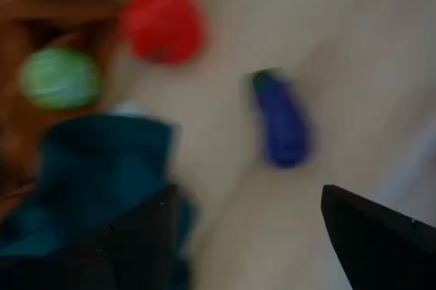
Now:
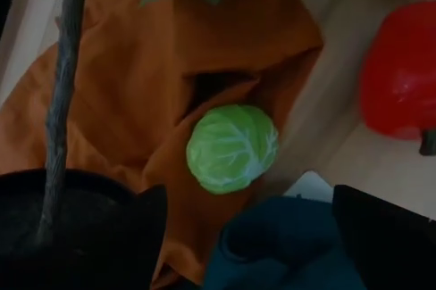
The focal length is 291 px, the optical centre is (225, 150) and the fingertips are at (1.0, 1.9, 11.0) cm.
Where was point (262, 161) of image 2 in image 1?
[72, 82]
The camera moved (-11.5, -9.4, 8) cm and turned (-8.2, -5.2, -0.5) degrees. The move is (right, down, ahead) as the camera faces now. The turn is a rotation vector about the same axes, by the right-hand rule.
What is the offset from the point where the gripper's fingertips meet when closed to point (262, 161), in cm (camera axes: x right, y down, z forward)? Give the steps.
In image 1: (72, 82)
Lens distortion: small
Without the rotation = (72, 82) rotated by (8.2, 5.2, 0.5) degrees = (99, 39)
Shift in x = 99 - 262 = -163 px
Pixels from centre = 99 - 225 = -126 px
Depth = (focal length × move right - pixels from centre × move ahead) / shift = (291 × (-11.5) - (-126) × 8) / (-163) = (-3346.5 - (-1008)) / (-163) = -2338.5 / (-163) = 14.3 cm
Right of the camera = (x - centre x) × depth / focal length = (262 - 225) × 14.3 / 291 = 1.8 cm
Down from the camera = (y - centre y) × depth / focal length = (161 - 150) × 14.3 / 291 = 0.5 cm
Offset = (right, down, depth) - fingertips = (1.8, 0.5, 14.3) - (1.0, 1.9, 11.0) = (0.8, -1.4, 3.3) cm
Between the fingers? no
